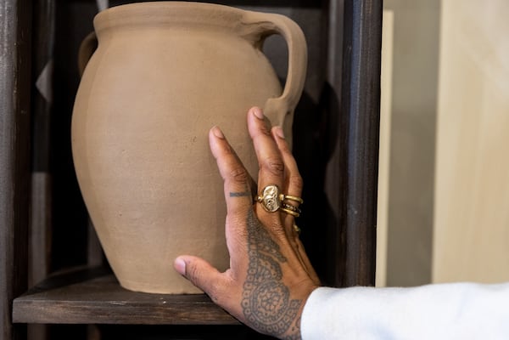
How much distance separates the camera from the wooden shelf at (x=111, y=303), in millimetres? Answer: 879mm from the camera.
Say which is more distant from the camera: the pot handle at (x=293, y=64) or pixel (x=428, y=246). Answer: Pixel (x=428, y=246), by depth.
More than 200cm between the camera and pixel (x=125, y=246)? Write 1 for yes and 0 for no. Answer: 0
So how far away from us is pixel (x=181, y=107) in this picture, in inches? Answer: It's roughly 34.7in from the lens.
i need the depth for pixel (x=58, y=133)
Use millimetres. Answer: About 1069mm.
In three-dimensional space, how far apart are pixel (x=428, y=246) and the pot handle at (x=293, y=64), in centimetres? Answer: 33.4cm or so.
